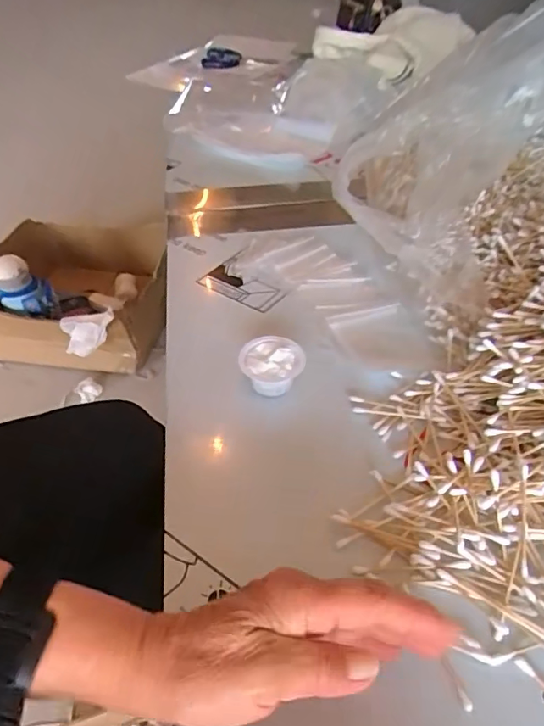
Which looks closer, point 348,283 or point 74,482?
point 74,482

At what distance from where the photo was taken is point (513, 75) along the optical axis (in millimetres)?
547

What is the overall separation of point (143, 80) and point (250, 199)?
55.2 centimetres

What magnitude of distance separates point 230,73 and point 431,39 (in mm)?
420

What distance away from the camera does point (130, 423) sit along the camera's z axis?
39.3 cm

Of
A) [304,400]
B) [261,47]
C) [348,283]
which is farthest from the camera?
[261,47]

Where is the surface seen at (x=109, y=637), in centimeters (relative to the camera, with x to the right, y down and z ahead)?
(-7.1, 12.0, 22.6)

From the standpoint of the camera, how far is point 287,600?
0.746ft

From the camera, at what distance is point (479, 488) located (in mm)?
345

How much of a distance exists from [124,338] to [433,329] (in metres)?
0.708

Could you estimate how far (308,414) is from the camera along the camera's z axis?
422 mm

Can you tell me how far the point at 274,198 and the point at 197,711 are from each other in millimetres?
593

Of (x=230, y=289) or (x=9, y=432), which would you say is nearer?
(x=9, y=432)

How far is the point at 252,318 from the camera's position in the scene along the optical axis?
51.3 cm

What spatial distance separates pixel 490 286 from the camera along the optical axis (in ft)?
1.571

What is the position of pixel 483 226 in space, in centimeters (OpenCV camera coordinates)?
(23.8, -15.4, 57.8)

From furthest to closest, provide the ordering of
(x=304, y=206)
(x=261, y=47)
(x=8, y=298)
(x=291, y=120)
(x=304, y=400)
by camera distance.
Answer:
(x=261, y=47)
(x=8, y=298)
(x=291, y=120)
(x=304, y=206)
(x=304, y=400)

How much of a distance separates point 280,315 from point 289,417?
126 mm

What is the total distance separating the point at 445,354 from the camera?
1.480ft

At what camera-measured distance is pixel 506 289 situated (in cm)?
47.6

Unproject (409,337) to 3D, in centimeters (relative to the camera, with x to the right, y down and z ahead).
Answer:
(12.6, -2.3, 47.2)

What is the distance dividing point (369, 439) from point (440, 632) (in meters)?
0.166

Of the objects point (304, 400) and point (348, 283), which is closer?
point (304, 400)
